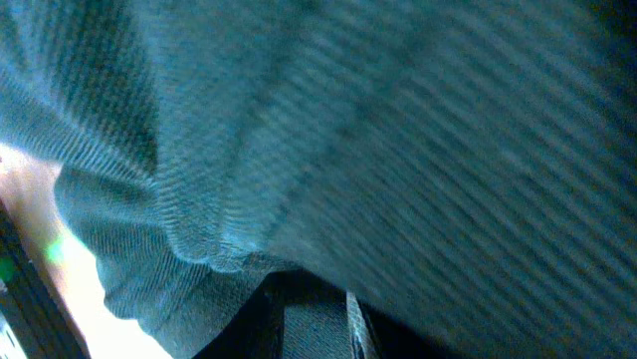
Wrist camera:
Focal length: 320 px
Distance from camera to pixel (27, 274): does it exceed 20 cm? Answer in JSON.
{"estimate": true}

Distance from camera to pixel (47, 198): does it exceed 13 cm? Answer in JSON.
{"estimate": true}

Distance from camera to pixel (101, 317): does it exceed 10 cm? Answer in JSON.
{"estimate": true}

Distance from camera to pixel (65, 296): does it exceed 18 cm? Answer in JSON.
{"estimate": true}

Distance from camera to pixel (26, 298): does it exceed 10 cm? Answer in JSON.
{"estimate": true}

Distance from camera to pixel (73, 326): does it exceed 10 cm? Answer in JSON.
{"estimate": true}

